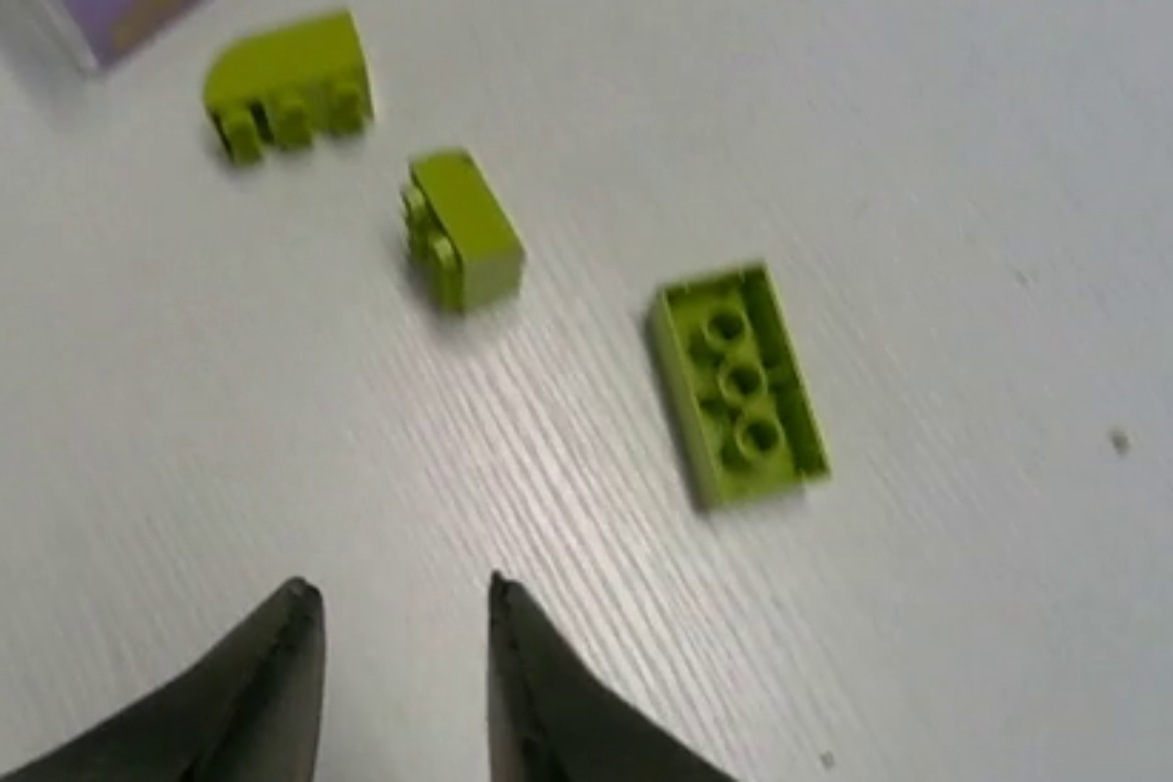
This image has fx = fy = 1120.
Query: Okay, and how long is the lego at x=732, y=381? Use inches.
Result: 2.5 inches, roughly.
Query: Width of the lego at x=732, y=381 please. Use inches.
Result: That'd be about 1.4 inches.
Query: Give your best guess for how wide the curved lime brick at x=289, y=81 is. Use inches.
Result: 1.8 inches or so.
Query: What's the depth to the curved lime brick at x=289, y=81? Use inches.
Result: Somewhere near 12.3 inches.
Query: Need depth of the lego at x=732, y=381 from the camera. Use inches.
Result: Roughly 12.4 inches from the viewpoint.
